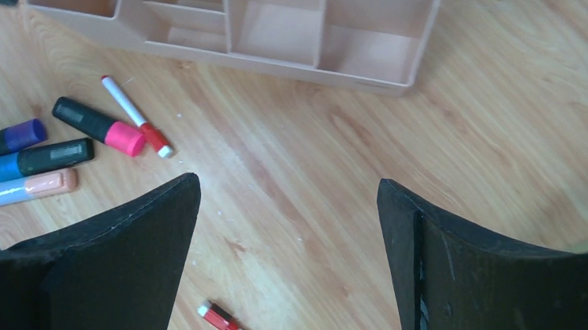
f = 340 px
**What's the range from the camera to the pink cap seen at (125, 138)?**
Seen from the camera, the pink cap seen at (125, 138) lies at a depth of 33.3 cm.

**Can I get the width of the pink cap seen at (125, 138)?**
For the pink cap seen at (125, 138), the width is 3.7 cm.

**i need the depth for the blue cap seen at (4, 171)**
In this image, the depth of the blue cap seen at (4, 171) is roughly 34.4 cm.

